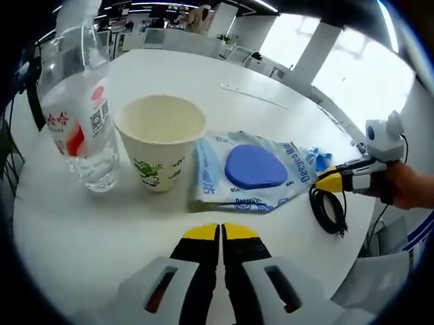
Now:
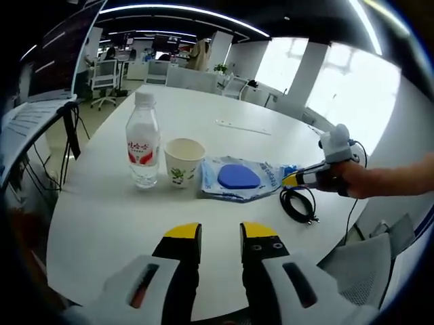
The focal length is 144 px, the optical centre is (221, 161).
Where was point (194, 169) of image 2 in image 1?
[182, 160]
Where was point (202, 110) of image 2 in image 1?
[202, 71]
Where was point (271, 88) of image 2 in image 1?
[276, 62]
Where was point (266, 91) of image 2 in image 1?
[271, 65]
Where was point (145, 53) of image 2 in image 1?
[143, 25]
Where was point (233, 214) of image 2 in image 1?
hidden
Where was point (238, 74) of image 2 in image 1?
[241, 46]
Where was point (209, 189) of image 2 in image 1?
[212, 195]
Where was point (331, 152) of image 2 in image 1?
[390, 148]
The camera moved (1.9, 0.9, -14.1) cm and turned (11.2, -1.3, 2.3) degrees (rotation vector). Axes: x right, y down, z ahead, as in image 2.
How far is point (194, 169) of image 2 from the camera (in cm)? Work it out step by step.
Same point in image 1: (182, 160)
Lens distortion: small
Corrected for the turn = (182, 160) rotated by (-11.2, 1.3, -2.3) degrees = (185, 190)
Parallax in y = 190 - 169 = 21 px
Pixels from centre = 190 - 161 = 29 px
Depth = (focal length * move down - pixels from centre * move ahead) / parallax = (144 * 0.9 - 29 * (-14.1)) / 21 = (129.6 - (-408.9)) / 21 = 538.5 / 21 = 25.6 cm
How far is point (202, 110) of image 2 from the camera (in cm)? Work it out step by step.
Same point in image 1: (202, 71)
Lens distortion: too large to triangulate
Depth by eye ≈ 67.5 cm
